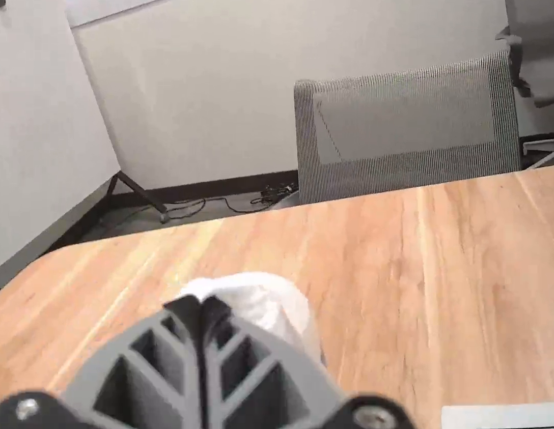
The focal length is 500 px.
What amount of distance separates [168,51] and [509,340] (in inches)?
95.72

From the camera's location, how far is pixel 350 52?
2431 millimetres

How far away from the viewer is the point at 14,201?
206.1 centimetres

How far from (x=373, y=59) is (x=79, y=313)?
2.063 metres

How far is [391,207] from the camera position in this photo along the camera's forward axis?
2.801 ft

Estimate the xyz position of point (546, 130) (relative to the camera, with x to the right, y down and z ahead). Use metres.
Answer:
(1.274, -0.385, 2.358)

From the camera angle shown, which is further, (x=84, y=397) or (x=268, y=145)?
(x=268, y=145)

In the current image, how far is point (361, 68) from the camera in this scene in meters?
2.459

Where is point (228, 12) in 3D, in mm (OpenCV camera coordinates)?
(-226, -1031, 2439)

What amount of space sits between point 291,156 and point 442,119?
1.776 metres

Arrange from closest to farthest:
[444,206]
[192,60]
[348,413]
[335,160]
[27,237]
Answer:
[348,413] → [444,206] → [335,160] → [27,237] → [192,60]

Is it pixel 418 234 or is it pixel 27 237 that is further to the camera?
pixel 27 237

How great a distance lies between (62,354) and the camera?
2.189 ft

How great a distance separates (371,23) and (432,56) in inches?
12.92

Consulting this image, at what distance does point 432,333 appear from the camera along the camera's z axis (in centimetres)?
56.6

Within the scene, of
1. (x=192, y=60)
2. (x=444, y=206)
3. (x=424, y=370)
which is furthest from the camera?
(x=192, y=60)

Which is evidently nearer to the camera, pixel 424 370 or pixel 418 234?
pixel 424 370

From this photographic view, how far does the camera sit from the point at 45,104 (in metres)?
2.274

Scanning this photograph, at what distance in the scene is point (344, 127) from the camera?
1.088m

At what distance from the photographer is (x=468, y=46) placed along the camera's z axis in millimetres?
2321

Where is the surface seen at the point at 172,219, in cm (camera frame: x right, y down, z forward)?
(-58.8, 2.9, 280.5)

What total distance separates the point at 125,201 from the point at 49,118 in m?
0.841

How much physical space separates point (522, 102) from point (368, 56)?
0.740m
